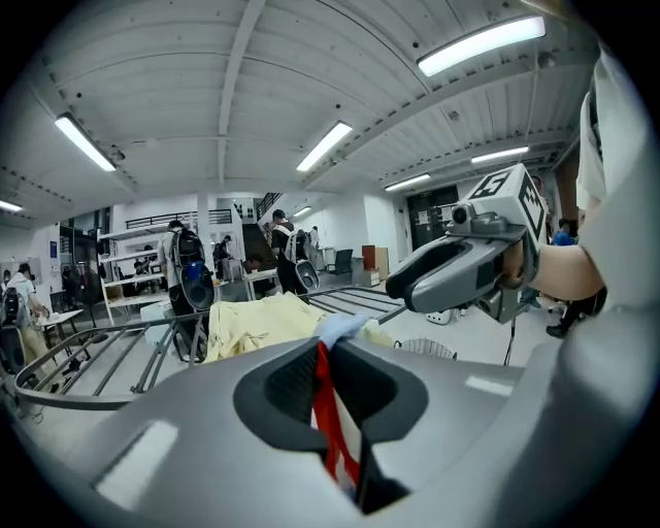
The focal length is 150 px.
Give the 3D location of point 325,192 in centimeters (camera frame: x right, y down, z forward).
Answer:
(3.5, -198.6, 428.8)

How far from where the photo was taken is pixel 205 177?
2620mm

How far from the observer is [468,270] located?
0.304ft

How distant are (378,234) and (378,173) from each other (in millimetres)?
1682

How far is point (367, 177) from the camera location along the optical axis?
13.048ft

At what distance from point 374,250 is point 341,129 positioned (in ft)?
9.568

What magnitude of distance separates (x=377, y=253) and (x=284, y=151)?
3185 mm

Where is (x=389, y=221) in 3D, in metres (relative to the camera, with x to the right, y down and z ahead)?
(2.043, -1.242, 4.587)

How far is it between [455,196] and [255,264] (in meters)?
6.036

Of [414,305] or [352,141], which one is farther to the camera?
[352,141]

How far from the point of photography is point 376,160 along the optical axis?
9.883 feet

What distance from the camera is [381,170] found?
3558 millimetres

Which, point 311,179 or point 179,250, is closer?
point 179,250

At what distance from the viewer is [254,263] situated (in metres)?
2.712

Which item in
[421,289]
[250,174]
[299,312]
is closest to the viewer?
[421,289]

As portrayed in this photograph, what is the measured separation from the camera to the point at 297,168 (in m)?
2.362

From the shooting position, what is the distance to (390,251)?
15.041 feet

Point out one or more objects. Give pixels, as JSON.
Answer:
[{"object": "cloth", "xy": [329, 413]}]
